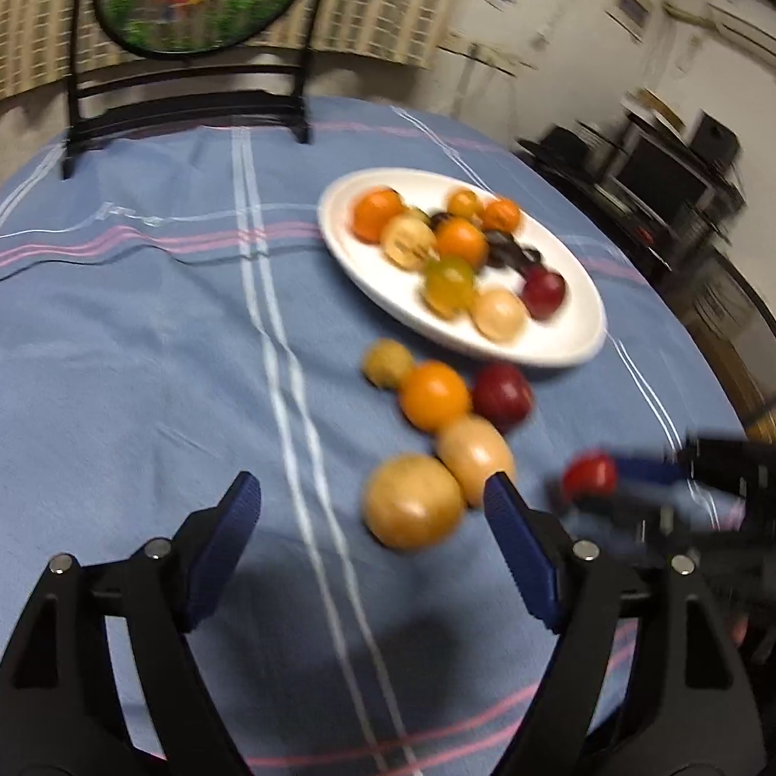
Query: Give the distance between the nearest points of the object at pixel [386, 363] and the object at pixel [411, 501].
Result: 4.8 cm
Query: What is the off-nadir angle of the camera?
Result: 37 degrees
